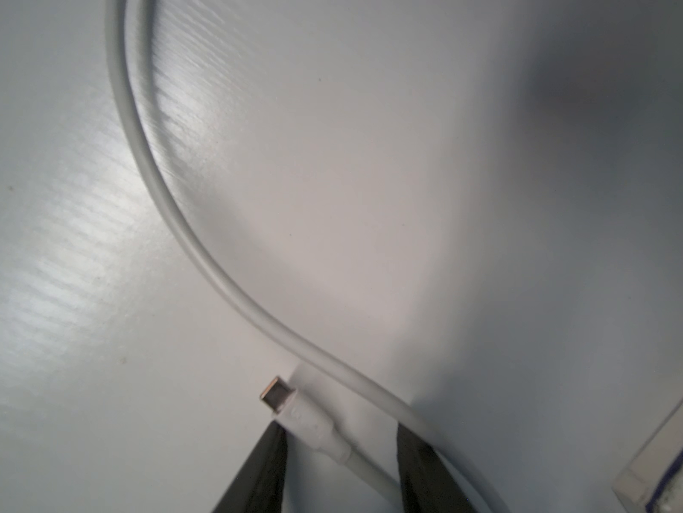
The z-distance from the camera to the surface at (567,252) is 0.129 metres.
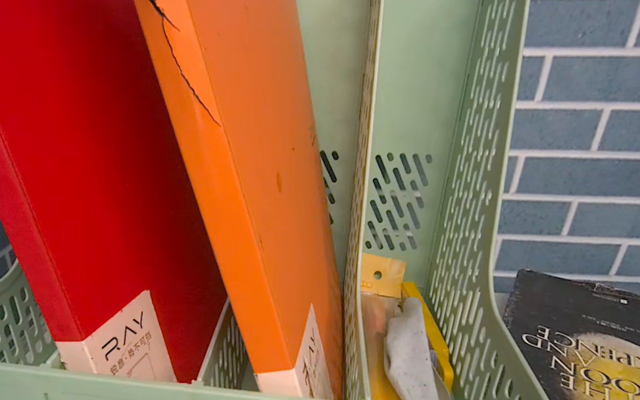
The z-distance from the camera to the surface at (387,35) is 0.382 metres.
